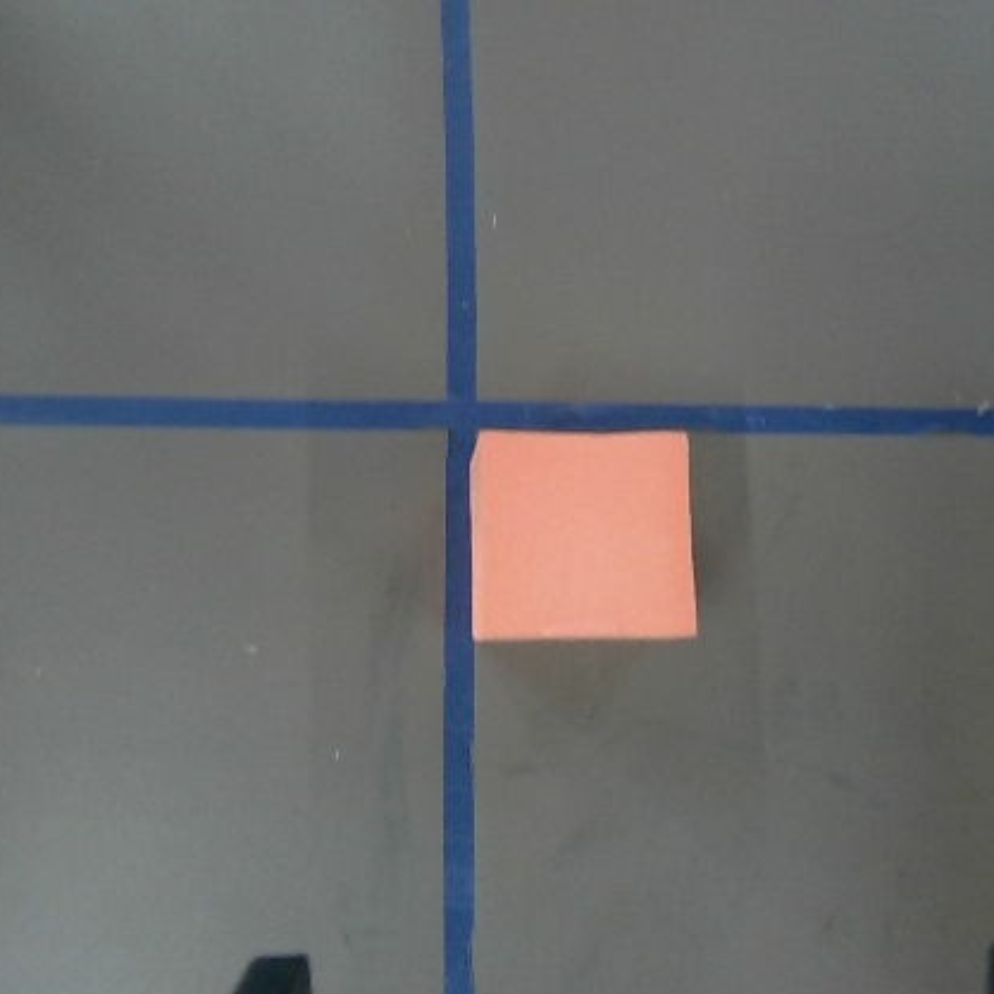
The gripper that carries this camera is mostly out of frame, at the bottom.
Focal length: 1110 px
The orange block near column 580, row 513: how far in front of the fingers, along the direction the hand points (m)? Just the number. 0.173
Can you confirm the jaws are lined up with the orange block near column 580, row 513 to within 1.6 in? Nope.
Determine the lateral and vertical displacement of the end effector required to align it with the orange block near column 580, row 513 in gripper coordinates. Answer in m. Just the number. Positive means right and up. [-0.008, 0.059]
